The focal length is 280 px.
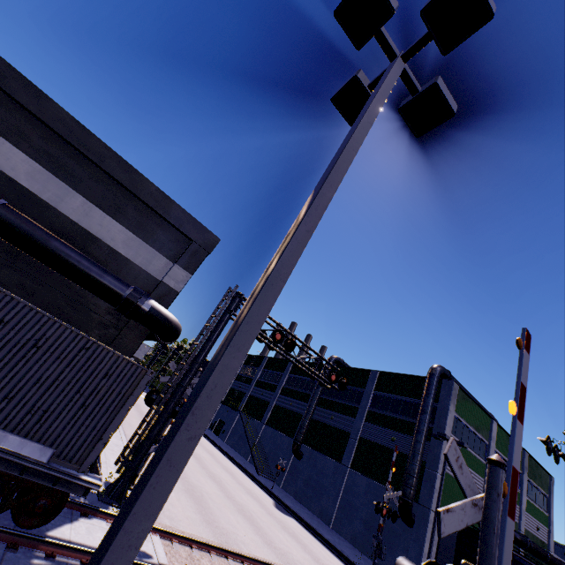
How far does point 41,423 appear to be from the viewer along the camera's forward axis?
21.3 feet

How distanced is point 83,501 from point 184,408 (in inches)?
413

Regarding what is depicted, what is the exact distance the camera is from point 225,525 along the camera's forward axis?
45.1 feet

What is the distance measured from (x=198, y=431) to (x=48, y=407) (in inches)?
276

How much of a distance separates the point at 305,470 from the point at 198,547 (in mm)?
24039

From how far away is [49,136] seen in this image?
447 inches

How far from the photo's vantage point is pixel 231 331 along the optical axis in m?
2.30

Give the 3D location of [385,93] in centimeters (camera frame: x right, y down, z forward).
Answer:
(146, -269, 402)

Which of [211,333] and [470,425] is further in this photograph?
[470,425]

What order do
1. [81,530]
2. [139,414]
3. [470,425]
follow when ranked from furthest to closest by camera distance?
[139,414] > [470,425] > [81,530]

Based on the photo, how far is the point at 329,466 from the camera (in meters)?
28.7

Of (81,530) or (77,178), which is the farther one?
(77,178)

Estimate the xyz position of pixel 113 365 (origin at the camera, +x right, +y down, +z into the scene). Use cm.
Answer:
(-443, 219, 741)

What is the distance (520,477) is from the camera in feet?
97.7

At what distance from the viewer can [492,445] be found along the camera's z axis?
2689 cm

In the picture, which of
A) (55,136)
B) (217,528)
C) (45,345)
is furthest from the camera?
(217,528)

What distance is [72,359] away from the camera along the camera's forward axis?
6.97 metres

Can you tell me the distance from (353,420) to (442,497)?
31.8 ft

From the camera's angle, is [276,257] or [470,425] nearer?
[276,257]

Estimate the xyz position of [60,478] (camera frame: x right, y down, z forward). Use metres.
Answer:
(-5.06, 4.47, 6.43)

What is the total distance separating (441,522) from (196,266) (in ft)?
41.4

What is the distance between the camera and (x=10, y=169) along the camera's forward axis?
1052cm

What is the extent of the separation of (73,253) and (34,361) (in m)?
4.76
